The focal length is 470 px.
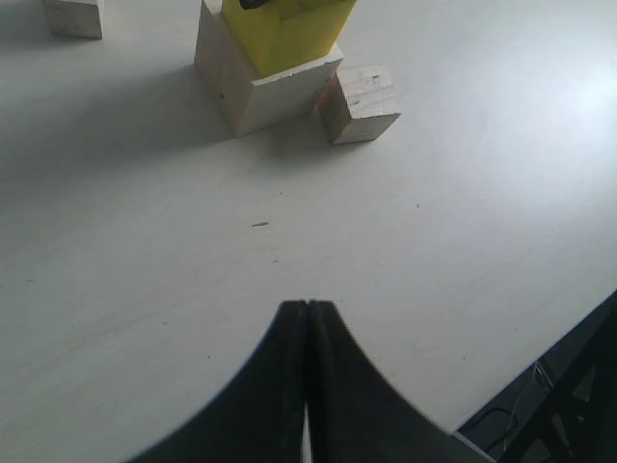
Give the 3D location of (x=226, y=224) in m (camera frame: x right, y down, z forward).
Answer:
(-0.064, 0.011, 0.373)

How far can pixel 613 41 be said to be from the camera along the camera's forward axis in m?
0.601

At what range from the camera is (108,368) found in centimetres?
31.7

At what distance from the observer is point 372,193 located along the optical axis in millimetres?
423

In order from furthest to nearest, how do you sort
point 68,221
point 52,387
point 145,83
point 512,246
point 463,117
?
point 463,117
point 512,246
point 145,83
point 68,221
point 52,387

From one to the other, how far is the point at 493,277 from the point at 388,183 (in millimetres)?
127

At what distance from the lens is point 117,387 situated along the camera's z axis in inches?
12.40

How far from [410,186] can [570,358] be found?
255 mm

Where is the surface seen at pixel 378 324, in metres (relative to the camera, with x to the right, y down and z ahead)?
(0.058, 0.092, 0.384)

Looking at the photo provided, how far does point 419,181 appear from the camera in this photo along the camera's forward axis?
0.442 meters

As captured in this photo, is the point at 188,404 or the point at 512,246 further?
the point at 512,246

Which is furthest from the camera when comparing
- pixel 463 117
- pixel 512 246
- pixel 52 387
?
pixel 463 117

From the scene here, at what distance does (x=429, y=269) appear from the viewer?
1.359 ft

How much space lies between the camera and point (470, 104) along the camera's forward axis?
1.620ft

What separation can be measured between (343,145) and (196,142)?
0.131 meters

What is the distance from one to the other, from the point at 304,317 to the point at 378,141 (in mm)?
357

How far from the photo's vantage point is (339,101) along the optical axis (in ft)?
1.305

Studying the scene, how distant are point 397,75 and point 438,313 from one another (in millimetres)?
235

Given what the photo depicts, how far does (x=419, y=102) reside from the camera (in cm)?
47.4

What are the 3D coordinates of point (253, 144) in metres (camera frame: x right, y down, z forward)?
(-0.046, -0.056, 0.403)

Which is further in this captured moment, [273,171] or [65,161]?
[273,171]

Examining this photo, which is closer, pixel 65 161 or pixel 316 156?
pixel 65 161

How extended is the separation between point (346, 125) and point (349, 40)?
0.415 ft
